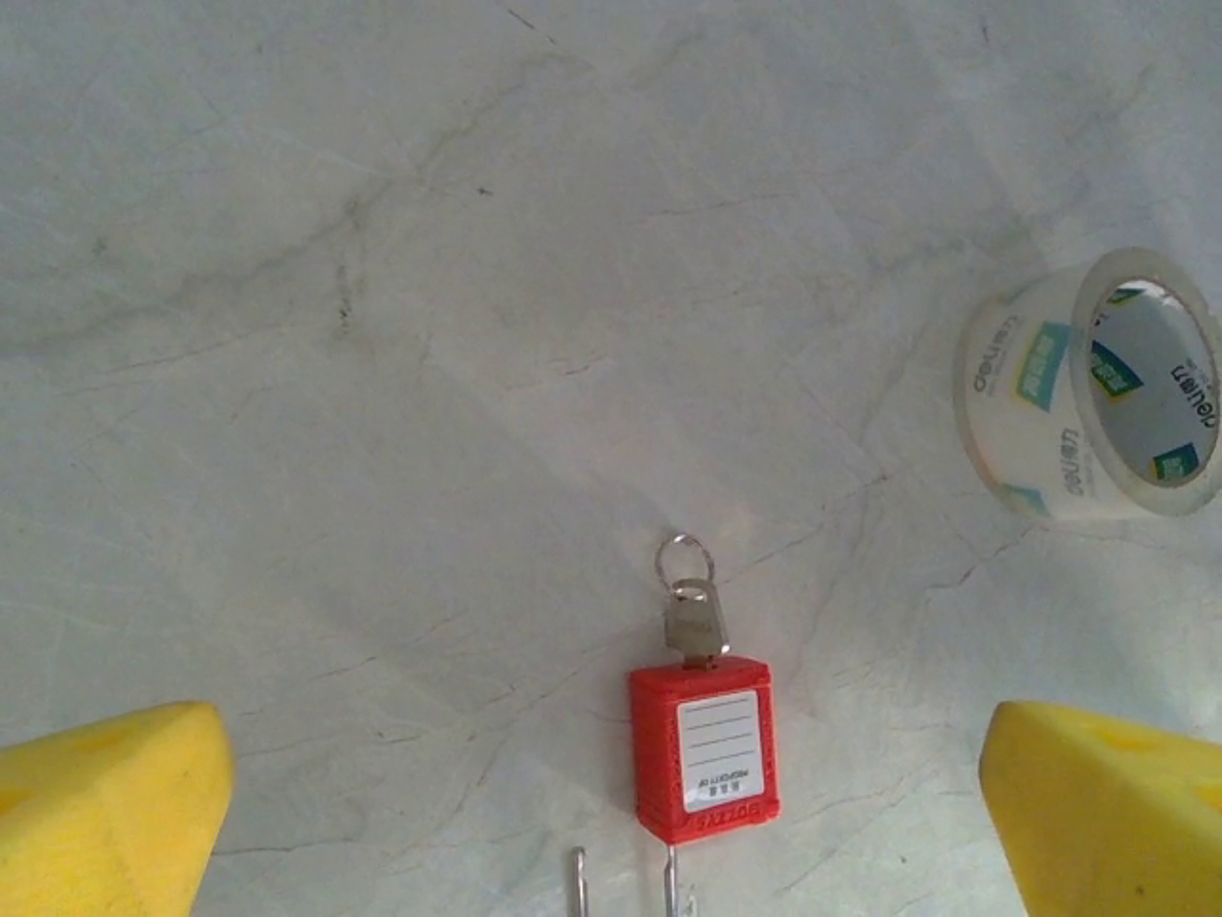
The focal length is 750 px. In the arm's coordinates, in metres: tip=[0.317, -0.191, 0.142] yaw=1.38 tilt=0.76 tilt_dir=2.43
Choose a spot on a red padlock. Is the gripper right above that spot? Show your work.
Red padlock: pixel (703, 746)
Going straight down, the gripper lands at: (410, 669)
Gap right in the image ≈ 0.079 m
Gap up in the image ≈ -0.022 m
Image right, in the arm's axes = (cos(yaw), sin(yaw)) = (cos(1.38), sin(1.38)) = (0.190, 0.982)
Image up, in the arm's axes = (-sin(yaw), cos(yaw)) = (-0.982, 0.190)
Move = gap right × image right + gap up × image up = 0.079 × (0.190, 0.982) + (-0.022) × (-0.982, 0.190) = (0.037, 0.073) m
Target = tip + move = (0.317, -0.191) + (0.037, 0.073) = (0.354, -0.118) m
Length of the move = √(0.037² + 0.073²) = 0.082 m
Lined up (within 0.02 m)? 0.082 ≥ 0.02, so no
